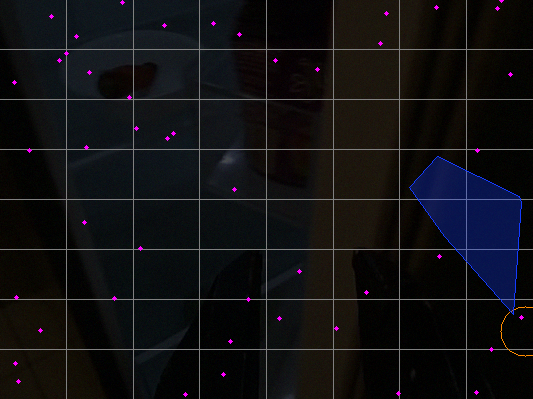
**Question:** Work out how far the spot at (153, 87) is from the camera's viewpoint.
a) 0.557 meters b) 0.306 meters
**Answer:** a) 0.557 meters

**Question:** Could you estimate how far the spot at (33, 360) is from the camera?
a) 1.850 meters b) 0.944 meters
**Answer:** b) 0.944 meters

